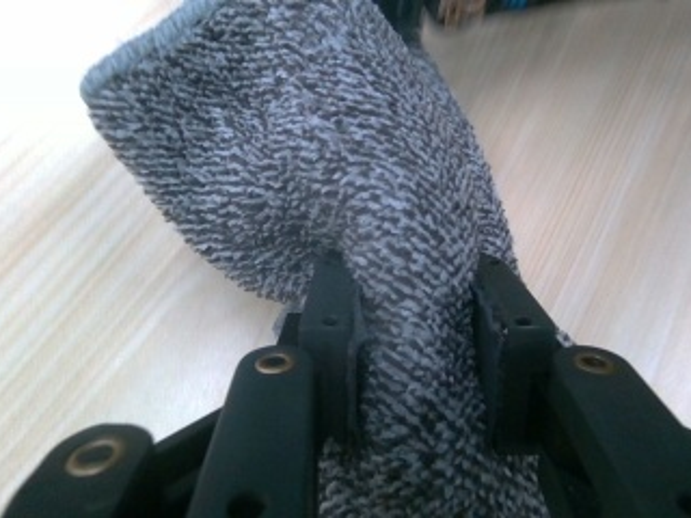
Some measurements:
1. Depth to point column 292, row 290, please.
12.5 centimeters
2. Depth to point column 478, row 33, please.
20.7 centimeters
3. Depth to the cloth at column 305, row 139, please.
10.2 centimeters
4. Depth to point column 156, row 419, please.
15.1 centimeters
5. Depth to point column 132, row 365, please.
15.6 centimeters
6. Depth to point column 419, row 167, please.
10.0 centimeters
